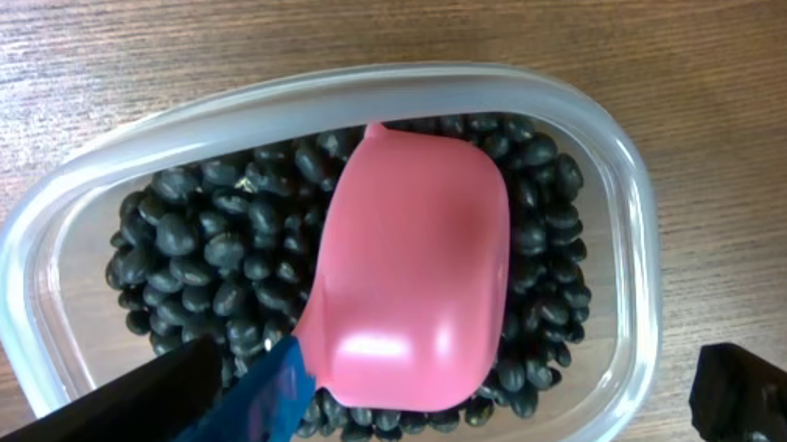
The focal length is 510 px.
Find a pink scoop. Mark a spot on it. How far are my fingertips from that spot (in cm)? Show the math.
Where the fingertips would meet: at (465, 366), depth ≈ 9.5 cm
Pink scoop: at (400, 327), depth ≈ 11.6 cm
Ahead = object depth − fingertip depth = 11.6 − 9.5 = 2.1 cm
Right of the fingertips ≈ -1.5 cm
Down from the fingertips ≈ -0.1 cm
Straight-line distance = √(ahead² + right² + down²) = √(2.1² + (-1.5)² + (-0.1)²) = 2.6 cm
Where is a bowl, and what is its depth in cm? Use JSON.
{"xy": [72, 347], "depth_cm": 12.5}
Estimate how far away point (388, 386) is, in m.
0.12
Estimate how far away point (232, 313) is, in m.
0.13
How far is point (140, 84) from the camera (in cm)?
17.3
